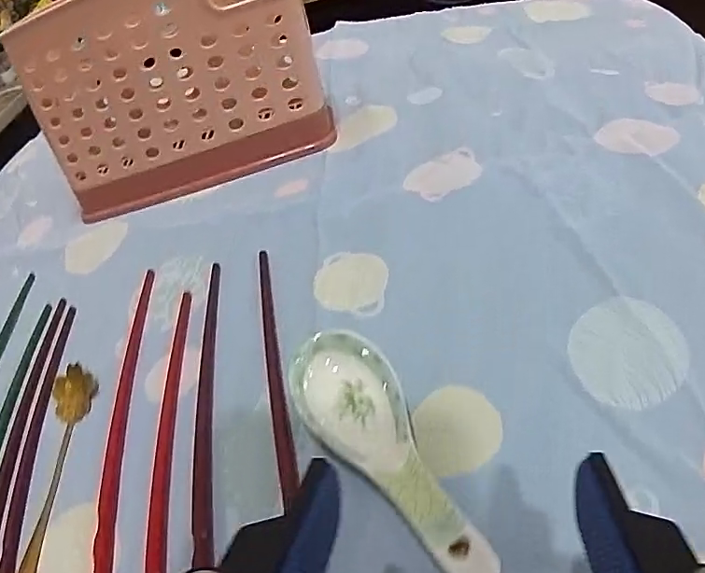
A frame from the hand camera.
Roughly how far is the surface at <162, 545> from the surface at <128, 301> in the actual scene (millimeters)? Roughly is fine. Use a full sentence. The surface at <162, 545> and the surface at <128, 301> are 144 mm apart.
Roughly how far is the surface at <277, 73> from the surface at <313, 421> in the actual scene (millimeters)? Roughly is fine. Use a full sentence. The surface at <277, 73> and the surface at <313, 421> are 215 mm apart.
Roughly how far is the surface at <231, 94> from the surface at <286, 460> in the actual scene (millimeters)? Roughly is fine. Use a full sentence. The surface at <231, 94> and the surface at <286, 460> are 223 mm apart.
How far from the camera would you say the surface at <286, 460> is (millimeters)? Roughly is fine. Use a full sentence. Measured from the camera, the surface at <286, 460> is 199 mm away.
Is the separation between the surface at <701, 327> and the camera under 80 mm? (yes/no) No
